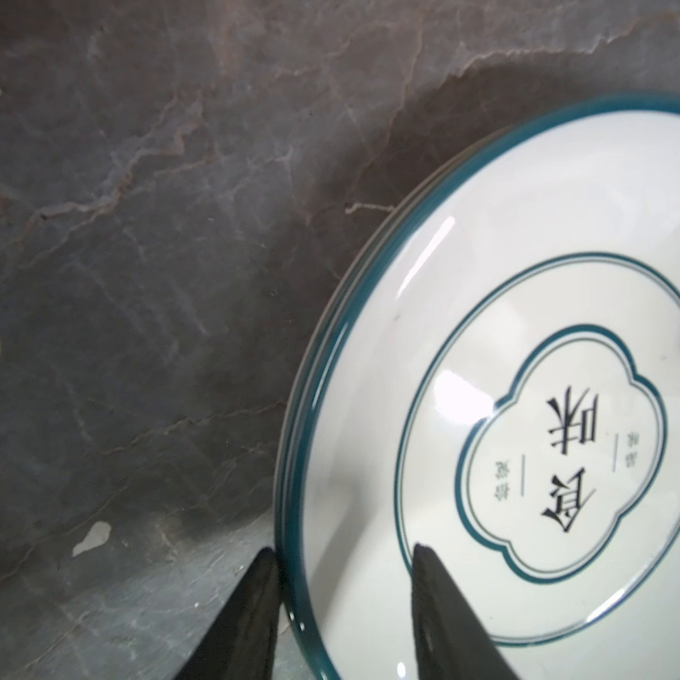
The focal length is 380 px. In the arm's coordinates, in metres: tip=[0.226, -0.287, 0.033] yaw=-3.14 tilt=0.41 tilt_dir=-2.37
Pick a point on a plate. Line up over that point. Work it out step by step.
Plate: pixel (523, 421)
Spot straight below the gripper: (338, 551)
Offset right in the picture ≈ 0.062 m
Offset up in the picture ≈ 0.024 m
Picture right, in the arm's axes = (cos(yaw), sin(yaw)) = (cos(-3.14), sin(-3.14)) = (-1.000, -0.002)
Picture up, in the arm's axes = (-sin(yaw), cos(yaw)) = (0.002, -1.000)
Move = offset right × picture right + offset up × picture up = 0.062 × (-1.000, -0.002) + 0.024 × (0.002, -1.000) = (-0.062, -0.024) m
Target = tip + move = (0.226, -0.287) + (-0.062, -0.024) = (0.164, -0.311) m
Distance to move = √((-0.062)² + (-0.024)²) = 0.066 m
Lined up to begin with (within 0.02 m)? 0.066 ≥ 0.02, so no
